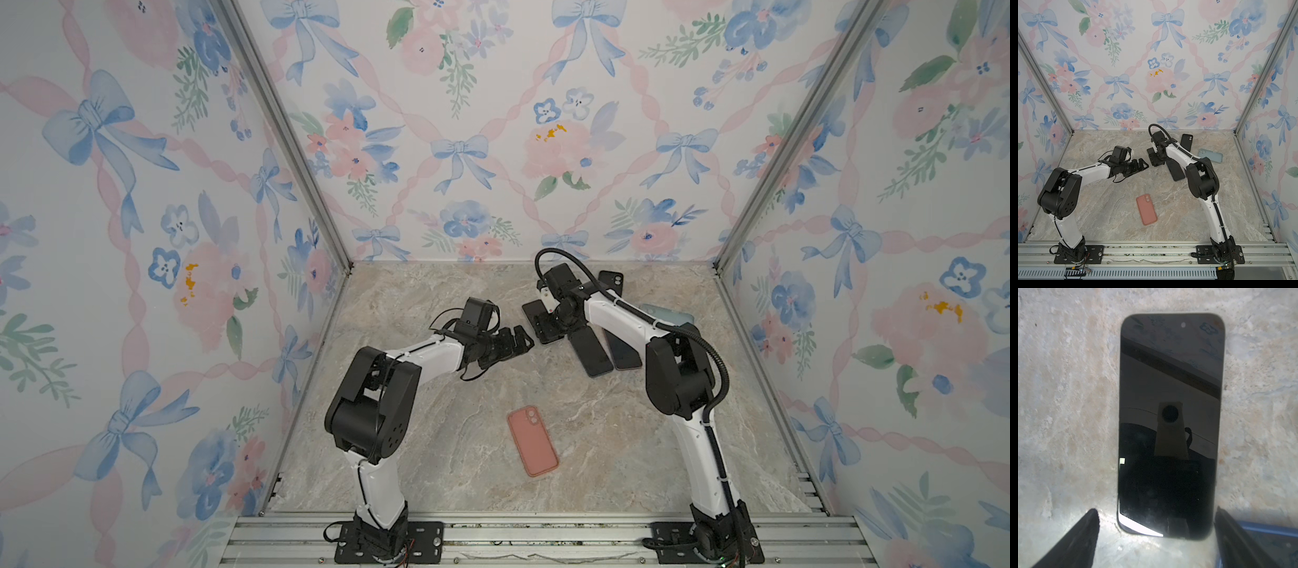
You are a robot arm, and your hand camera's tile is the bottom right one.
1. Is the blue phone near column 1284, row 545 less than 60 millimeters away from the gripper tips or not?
no
